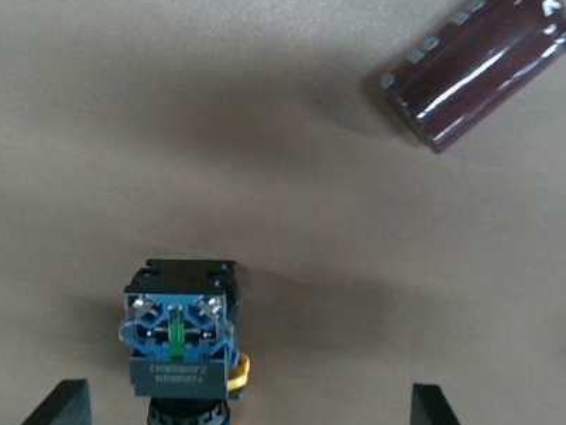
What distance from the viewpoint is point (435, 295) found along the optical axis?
7.95 inches

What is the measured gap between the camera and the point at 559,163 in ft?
0.608

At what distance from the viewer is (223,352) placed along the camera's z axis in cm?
18.3

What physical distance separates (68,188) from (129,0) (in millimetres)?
67

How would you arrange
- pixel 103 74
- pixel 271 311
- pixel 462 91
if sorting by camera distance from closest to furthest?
pixel 462 91
pixel 103 74
pixel 271 311

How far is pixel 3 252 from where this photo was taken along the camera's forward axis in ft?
0.655

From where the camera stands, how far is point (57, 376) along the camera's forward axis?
21.6 cm

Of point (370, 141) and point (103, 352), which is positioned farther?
point (103, 352)

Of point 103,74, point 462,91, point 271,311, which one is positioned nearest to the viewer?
point 462,91

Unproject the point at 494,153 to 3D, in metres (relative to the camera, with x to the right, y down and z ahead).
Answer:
(0.072, -0.020, 0.185)

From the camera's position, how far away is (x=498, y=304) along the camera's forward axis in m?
0.202

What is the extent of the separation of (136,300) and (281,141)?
7.1cm

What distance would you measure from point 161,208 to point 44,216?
0.042 meters

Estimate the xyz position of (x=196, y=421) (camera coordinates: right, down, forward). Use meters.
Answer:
(-0.030, 0.072, 0.189)

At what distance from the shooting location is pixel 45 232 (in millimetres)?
197

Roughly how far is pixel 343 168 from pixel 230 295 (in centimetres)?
5.8

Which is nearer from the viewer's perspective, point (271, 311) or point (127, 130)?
point (127, 130)

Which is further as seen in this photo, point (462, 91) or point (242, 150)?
point (242, 150)

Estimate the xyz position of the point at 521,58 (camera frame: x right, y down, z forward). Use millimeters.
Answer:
(68, -44, 152)

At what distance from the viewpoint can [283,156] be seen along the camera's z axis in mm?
187

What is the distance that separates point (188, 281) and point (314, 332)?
55 millimetres

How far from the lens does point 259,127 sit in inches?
7.23

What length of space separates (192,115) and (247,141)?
0.067 feet
